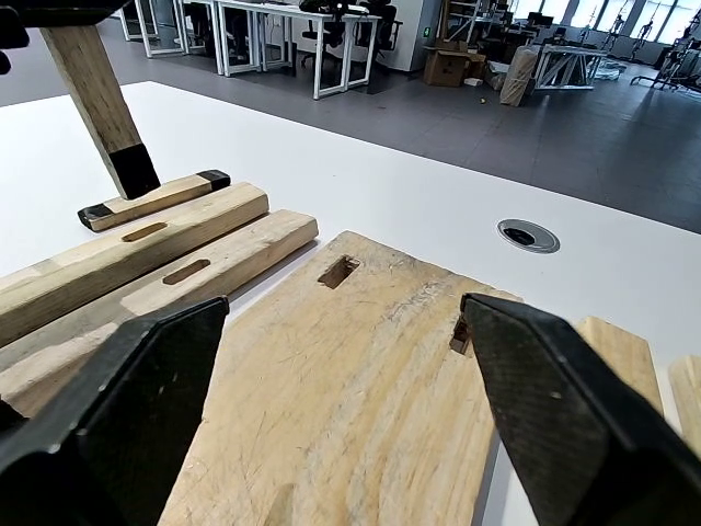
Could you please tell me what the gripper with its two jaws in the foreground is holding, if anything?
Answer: The gripper in the foreground isn't holding anything.
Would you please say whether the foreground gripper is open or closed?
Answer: It is open.
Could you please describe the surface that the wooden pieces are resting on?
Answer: The wooden pieces are resting on a smooth white tabletop.
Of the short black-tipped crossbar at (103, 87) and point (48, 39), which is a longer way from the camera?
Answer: the short black-tipped crossbar at (103, 87)
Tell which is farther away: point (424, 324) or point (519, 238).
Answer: point (519, 238)
